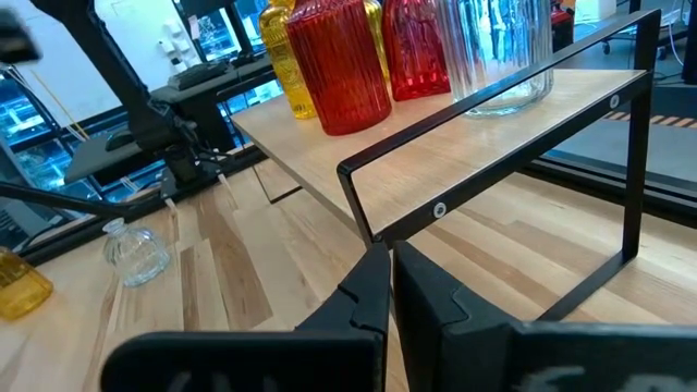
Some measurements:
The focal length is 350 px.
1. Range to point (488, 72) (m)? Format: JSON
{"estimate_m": 0.21}
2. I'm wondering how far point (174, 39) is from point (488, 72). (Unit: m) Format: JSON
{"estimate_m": 2.96}
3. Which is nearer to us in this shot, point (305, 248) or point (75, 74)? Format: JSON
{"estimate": "point (305, 248)"}
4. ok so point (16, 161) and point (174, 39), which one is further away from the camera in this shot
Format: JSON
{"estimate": "point (174, 39)"}
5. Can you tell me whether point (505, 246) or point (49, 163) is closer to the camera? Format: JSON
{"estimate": "point (505, 246)"}
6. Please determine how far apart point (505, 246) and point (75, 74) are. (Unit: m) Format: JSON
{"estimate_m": 3.04}
